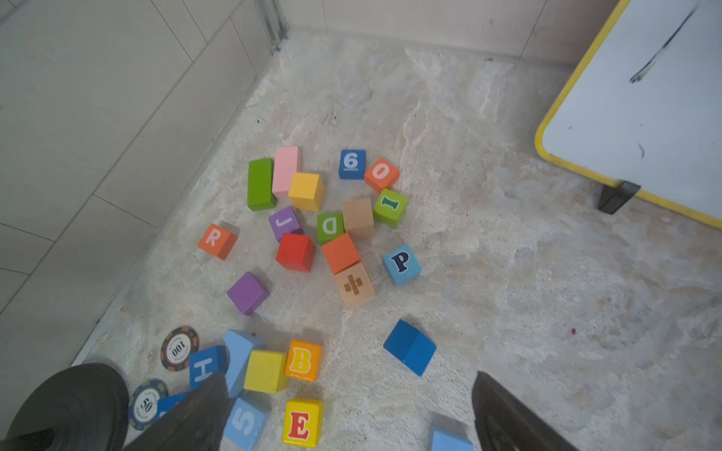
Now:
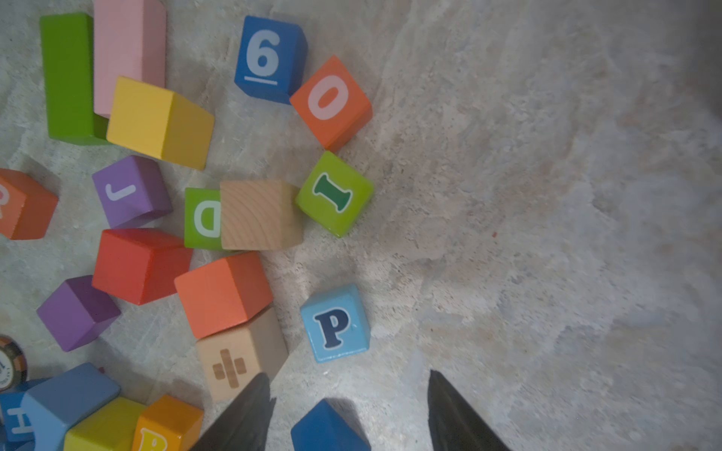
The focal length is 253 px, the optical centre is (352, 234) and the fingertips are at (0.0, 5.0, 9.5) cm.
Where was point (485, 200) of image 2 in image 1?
[457, 202]
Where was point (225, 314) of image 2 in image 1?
[349, 257]
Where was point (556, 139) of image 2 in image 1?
[479, 175]
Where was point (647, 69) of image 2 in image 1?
[503, 148]
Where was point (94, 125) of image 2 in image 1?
[271, 197]
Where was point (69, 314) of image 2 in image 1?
[248, 288]
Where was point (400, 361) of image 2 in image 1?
[439, 286]
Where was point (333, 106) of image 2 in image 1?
[383, 173]
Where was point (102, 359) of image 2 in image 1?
[254, 327]
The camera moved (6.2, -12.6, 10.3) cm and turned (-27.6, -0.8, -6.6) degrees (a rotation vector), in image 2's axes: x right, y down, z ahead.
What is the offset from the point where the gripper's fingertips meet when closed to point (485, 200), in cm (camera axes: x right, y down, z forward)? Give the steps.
In image 1: (457, 202)
Lens distortion: small
With the camera's turn undone = (457, 202) rotated by (27.6, 0.8, 6.6) degrees = (494, 74)
Disparity in y = 74 − 200 = -126 px
Pixels from centre = 74 − 234 = -160 px
Depth = (focal length × move down − pixels from centre × move ahead) ÷ disparity = (253 × (-12.6) − (-160) × 10.3) ÷ (-126) = (-3187.8 − (-1648)) ÷ (-126) = -1539.8 ÷ (-126) = 12.2 cm
Right of the camera = (x − centre x) × depth ÷ focal length = (485 − 352) × 12.2 ÷ 253 = 6.4 cm
Down from the camera = (y − centre y) × depth ÷ focal length = (200 − 234) × 12.2 ÷ 253 = -1.6 cm
Offset = (right, down, depth) − fingertips = (6.4, -1.6, 12.2) − (0.0, 5.0, 9.5) = (6.4, -6.6, 2.7) cm
Would closing now pinch that exact spot? no
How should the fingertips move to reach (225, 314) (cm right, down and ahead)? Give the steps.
In image 1: (349, 257)
Lens distortion: small
With the camera's turn undone = (349, 257) rotated by (27.6, 0.8, 6.6) degrees = (357, 130)
Disparity in y = 130 − 314 = -184 px
Pixels from centre = 130 − 234 = -104 px
Depth = (focal length × move down − pixels from centre × move ahead) ÷ disparity = (253 × (-12.6) − (-104) × 10.3) ÷ (-184) = (-3187.8 − (-1071.2)) ÷ (-184) = -2116.6 ÷ (-184) = 11.5 cm
Right of the camera ≈ -5.8 cm
Down from the camera ≈ 3.4 cm
Offset = (right, down, depth) − fingertips = (-5.8, 3.4, 11.5) − (0.0, 5.0, 9.5) = (-5.8, -1.6, 2.0) cm
Would closing now pinch that exact spot? no
